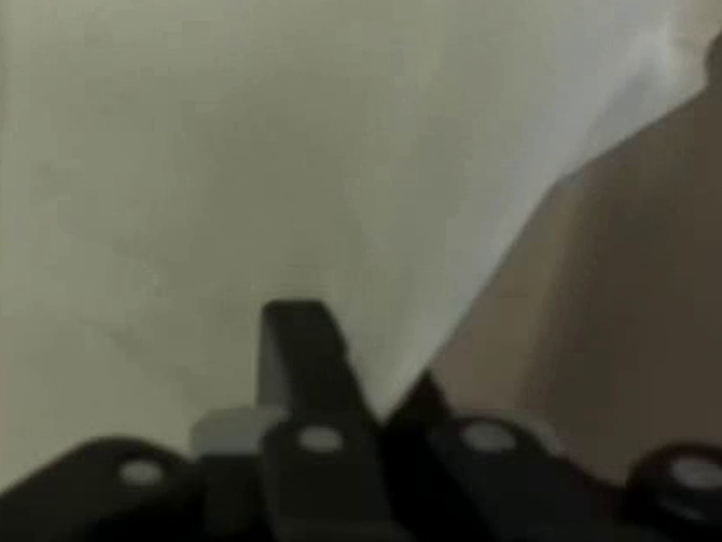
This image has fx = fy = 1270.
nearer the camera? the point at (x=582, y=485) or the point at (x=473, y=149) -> The point at (x=582, y=485).
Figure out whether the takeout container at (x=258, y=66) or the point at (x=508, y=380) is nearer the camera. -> The takeout container at (x=258, y=66).
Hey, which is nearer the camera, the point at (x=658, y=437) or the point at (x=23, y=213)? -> The point at (x=23, y=213).
